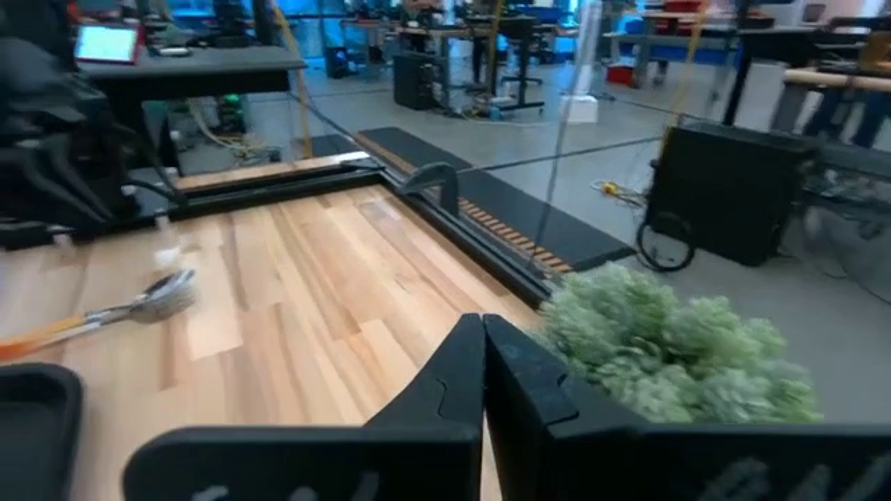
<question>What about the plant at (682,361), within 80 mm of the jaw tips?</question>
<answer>No.</answer>
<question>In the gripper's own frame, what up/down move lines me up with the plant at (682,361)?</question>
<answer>Down: 60 mm.</answer>
